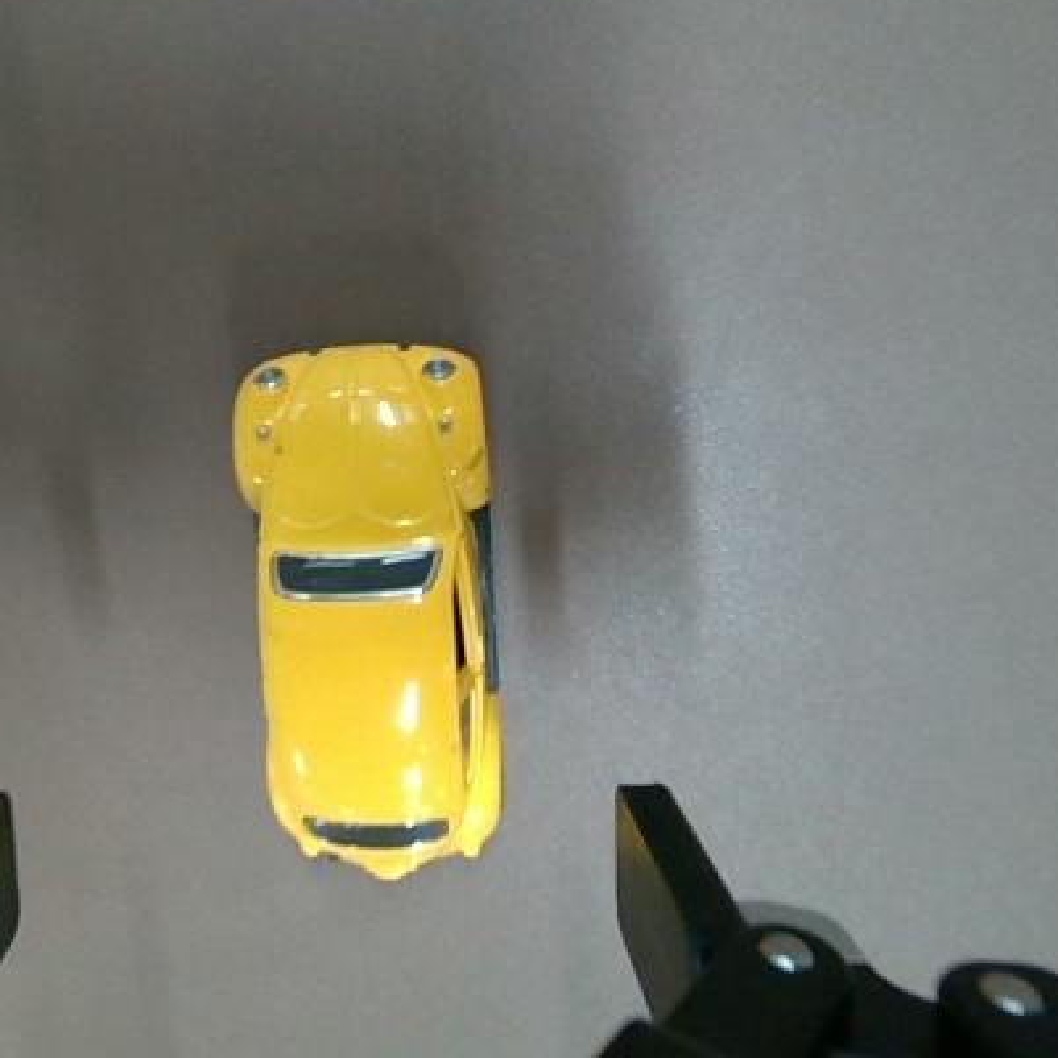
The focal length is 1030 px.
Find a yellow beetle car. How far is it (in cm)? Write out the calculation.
Position in the image: (360, 439)
Opposite edges: (350, 346), (404, 873)
Size in the image = √((404 - 350)² + (873 - 346)²) = 530 px
Physical size ≈ 9.5 cm
Distance = focal length · physical size / size in the image = 1030 · 9.5 / 530 = 18.5 cm
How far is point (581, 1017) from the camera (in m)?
0.21
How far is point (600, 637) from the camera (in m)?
0.20
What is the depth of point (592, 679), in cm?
20.4
